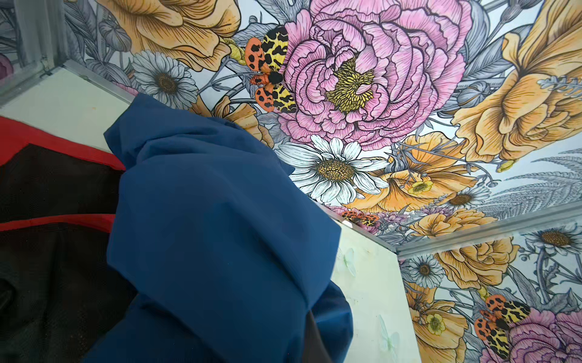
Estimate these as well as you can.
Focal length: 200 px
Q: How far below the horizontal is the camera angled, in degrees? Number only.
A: 40
